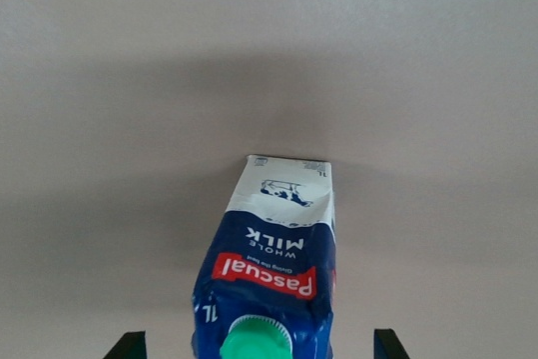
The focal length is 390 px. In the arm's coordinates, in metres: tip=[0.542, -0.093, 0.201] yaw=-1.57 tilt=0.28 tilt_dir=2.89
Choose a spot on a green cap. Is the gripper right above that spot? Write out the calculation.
Green cap: pixel (256, 352)
Going straight down, the gripper lands at: (264, 309)
Offset right in the image ≈ -0.003 m
Offset up in the image ≈ -0.013 m
Image right, in the arm's axes = (cos(yaw), sin(yaw)) = (cos(-1.57), sin(-1.57)) = (0.001, -1.000)
Image up, in the arm's axes = (-sin(yaw), cos(yaw)) = (1.000, 0.001)
Move = offset right × image right + offset up × image up = -0.003 × (0.001, -1.000) + (-0.013) × (1.000, 0.001) = (-0.013, 0.003) m
New position = tip + move = (0.542, -0.093) + (-0.013, 0.003) = (0.529, -0.090) m
Distance to move = √((-0.013)² + 0.003²) = 0.013 m
Lined up (within 0.02 m)? 0.013 < 0.02, so yes
